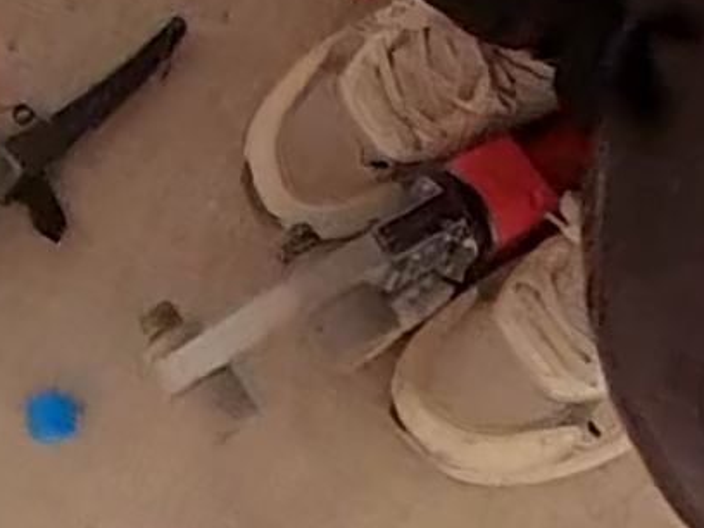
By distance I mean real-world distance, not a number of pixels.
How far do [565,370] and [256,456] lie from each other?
17.1cm

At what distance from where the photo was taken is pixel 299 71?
0.608m

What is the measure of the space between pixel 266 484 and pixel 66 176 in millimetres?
208

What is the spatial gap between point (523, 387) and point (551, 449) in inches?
1.34

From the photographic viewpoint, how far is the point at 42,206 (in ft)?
1.969

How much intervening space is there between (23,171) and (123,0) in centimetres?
13.6

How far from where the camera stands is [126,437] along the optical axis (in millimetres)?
583

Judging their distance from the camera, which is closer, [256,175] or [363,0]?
[256,175]

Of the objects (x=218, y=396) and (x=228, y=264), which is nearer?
(x=218, y=396)

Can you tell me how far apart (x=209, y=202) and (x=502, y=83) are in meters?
0.190

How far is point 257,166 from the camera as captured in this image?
1.927ft

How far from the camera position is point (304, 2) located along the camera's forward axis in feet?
2.168

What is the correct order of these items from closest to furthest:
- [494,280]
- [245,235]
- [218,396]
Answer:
[218,396] → [494,280] → [245,235]

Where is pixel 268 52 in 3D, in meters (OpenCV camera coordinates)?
(-0.052, -0.131, 0.655)

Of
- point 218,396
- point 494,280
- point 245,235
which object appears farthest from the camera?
point 245,235

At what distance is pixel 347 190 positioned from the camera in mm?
569

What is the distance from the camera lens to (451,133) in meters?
0.565

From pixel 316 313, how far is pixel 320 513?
5.00 inches

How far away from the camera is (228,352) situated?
0.497 metres

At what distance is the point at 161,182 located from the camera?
2.056 feet

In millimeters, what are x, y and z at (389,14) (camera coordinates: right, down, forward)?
(21, -140, 600)

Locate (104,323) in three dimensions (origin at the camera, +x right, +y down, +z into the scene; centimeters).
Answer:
(-13.7, 3.3, 58.8)

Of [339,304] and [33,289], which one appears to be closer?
[339,304]
